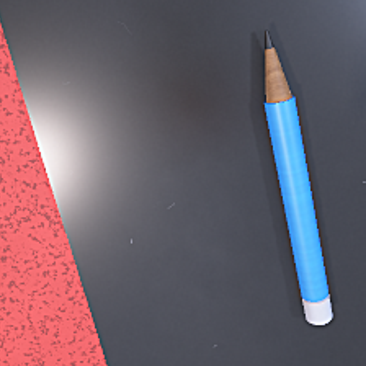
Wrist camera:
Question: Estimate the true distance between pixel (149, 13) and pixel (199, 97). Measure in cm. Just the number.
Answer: 3.7

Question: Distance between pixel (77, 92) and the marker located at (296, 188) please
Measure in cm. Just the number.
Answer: 9.3

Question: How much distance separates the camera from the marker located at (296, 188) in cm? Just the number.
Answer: 19.1

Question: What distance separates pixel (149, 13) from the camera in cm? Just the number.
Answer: 17.8

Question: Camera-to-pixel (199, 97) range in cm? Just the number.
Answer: 18.9

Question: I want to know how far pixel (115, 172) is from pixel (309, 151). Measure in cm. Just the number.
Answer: 8.0

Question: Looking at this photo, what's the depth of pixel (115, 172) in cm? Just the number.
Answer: 20.0

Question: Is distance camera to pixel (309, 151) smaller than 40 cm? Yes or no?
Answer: yes

